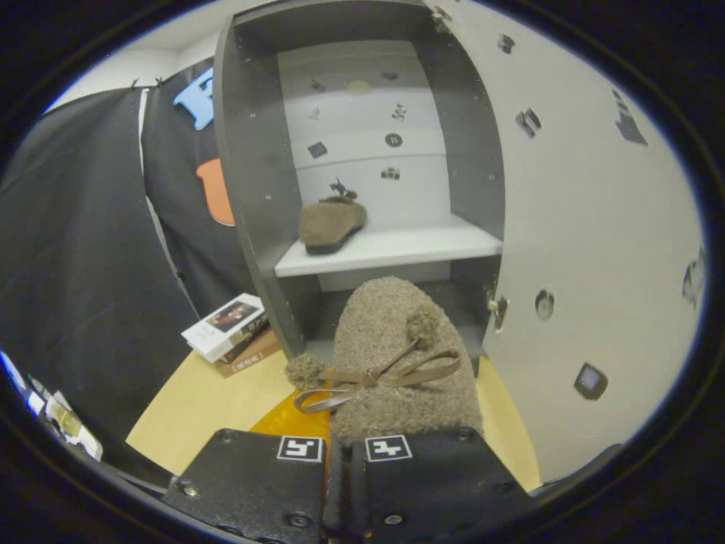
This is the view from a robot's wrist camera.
1. Which of the two, the spot at x=310, y=232 or the spot at x=177, y=193, is further from the camera?
The spot at x=177, y=193.
2. How far away from the viewer does the spot at x=180, y=296 sit?
82.2 cm.
3. What is the direct line distance between the spot at x=310, y=232 and the spot at x=195, y=118?
85.5 cm.
4. I wonder if the spot at x=186, y=424 is further away from the camera than the spot at x=195, y=118.
No.
5. Please report the distance between the lens and the spot at x=239, y=202.
27.5 cm.
6. I want to know how far the spot at x=257, y=131 is from the camera.
31.3 cm.
7. How far is it from the spot at x=257, y=131 over to the spot at x=239, y=202?
17.5 cm.
